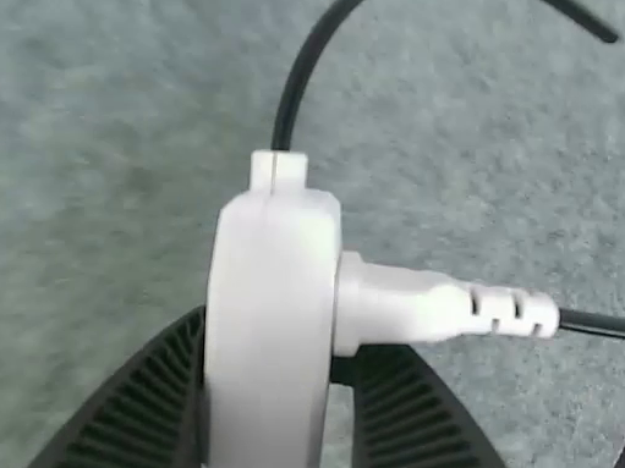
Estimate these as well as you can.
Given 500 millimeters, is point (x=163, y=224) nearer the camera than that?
Yes
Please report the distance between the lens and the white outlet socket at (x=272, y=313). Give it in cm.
Estimated at 10 centimeters.
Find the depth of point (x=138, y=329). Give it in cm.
Point (x=138, y=329) sits about 21 centimeters away.
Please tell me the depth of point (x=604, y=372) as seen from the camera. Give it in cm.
Approximately 24 centimeters.
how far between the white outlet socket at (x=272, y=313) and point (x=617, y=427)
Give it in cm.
It's about 20 centimeters.
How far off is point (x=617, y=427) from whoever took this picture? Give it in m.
That's 0.24 meters.
